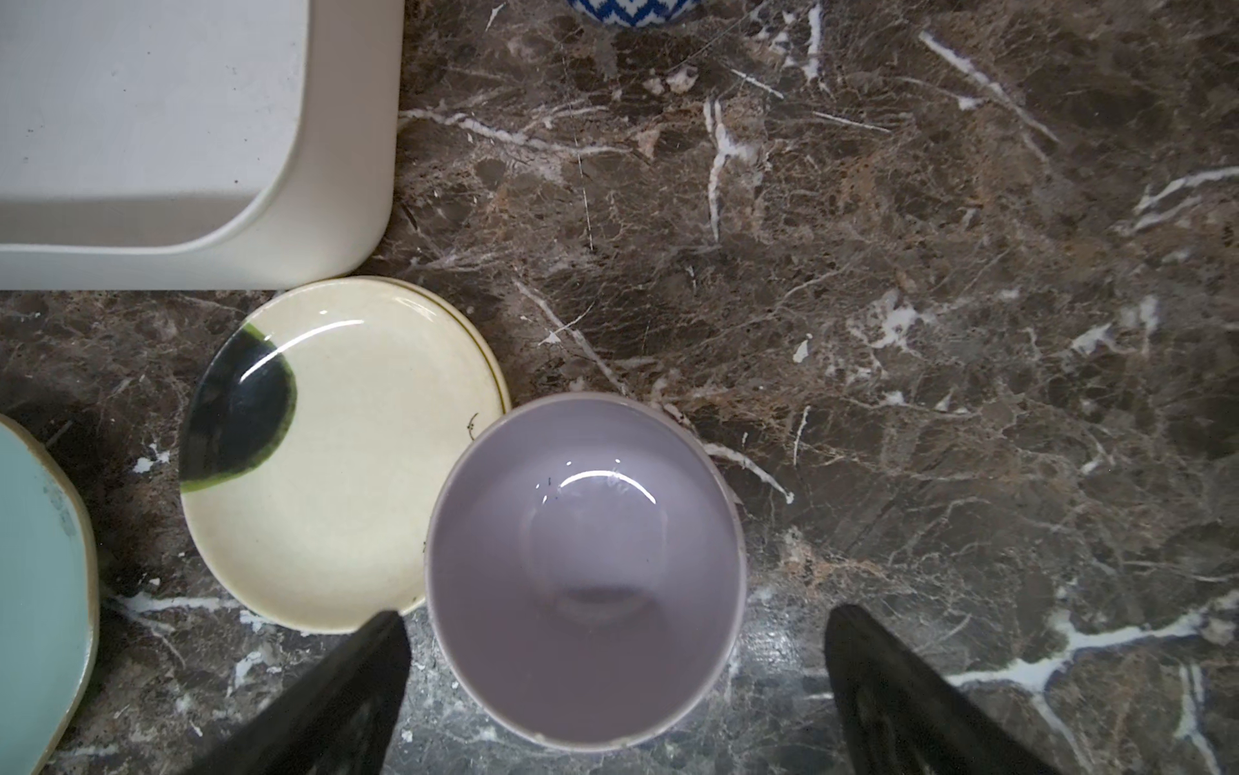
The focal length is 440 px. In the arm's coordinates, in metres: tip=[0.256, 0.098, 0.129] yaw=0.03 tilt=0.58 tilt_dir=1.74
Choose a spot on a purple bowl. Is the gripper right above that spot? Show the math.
Purple bowl: pixel (587, 539)
Where the gripper would land: (636, 522)
Offset right in the image ~ -0.023 m
Offset up in the image ~ -0.008 m
Image right, in the arm's axes = (cos(yaw), sin(yaw)) = (cos(0.03), sin(0.03)) = (1.000, 0.030)
Image up, in the arm's axes = (-sin(yaw), cos(yaw)) = (-0.030, 1.000)
Move = offset right * image right + offset up * image up = -0.023 * (1.000, 0.030) + (-0.008) * (-0.030, 1.000) = (-0.023, -0.009) m
Goal = tip + move = (0.256, 0.098) + (-0.023, -0.009) = (0.233, 0.089) m
Length of the move = sqrt((-0.023)**2 + (-0.009)**2) = 0.025 m
Lined up (within 0.02 m)? 0.025 >= 0.02, so no
